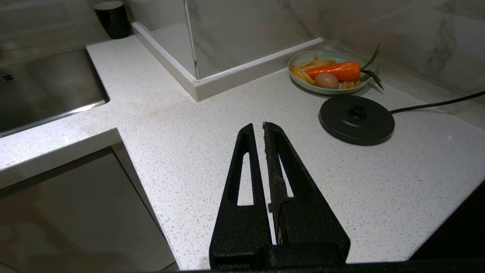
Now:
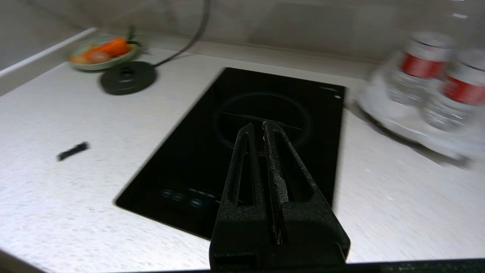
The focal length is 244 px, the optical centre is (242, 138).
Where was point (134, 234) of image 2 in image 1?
[198, 239]
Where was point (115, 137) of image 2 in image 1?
[172, 135]
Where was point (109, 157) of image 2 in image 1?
[168, 157]
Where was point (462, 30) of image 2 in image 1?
out of view
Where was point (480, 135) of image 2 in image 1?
out of view
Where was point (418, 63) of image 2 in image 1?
out of view
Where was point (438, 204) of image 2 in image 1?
out of view
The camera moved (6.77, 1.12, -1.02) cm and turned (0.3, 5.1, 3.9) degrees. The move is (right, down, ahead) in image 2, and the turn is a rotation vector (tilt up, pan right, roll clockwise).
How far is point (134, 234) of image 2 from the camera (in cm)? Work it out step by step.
In image 1: (198, 239)
Lens distortion: small
Corrected for the turn = (198, 239) rotated by (-0.3, -5.1, -3.9) degrees = (182, 246)
Parallax in x = 182 - 134 = 48 px
Pixels from centre = 182 - 242 = -60 px
Depth = (focal length × move right - pixels from centre × move ahead) / parallax = (244 × 6.77 - (-60) × (-1.02)) / 48 = (1651.88 - 61.2) / 48 = 1590.68 / 48 = 33.1 cm
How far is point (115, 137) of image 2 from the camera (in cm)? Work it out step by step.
In image 1: (172, 135)
Lens distortion: small
Corrected for the turn = (172, 135) rotated by (-0.3, -5.1, -3.9) degrees = (148, 142)
Parallax in x = 148 - 115 = 33 px
Pixels from centre = 148 - 242 = -94 px
Depth = (focal length × move right - pixels from centre × move ahead) / parallax = (244 × 6.77 - (-94) × (-1.02)) / 33 = (1651.88 - 95.88) / 33 = 1556 / 33 = 47.2 cm
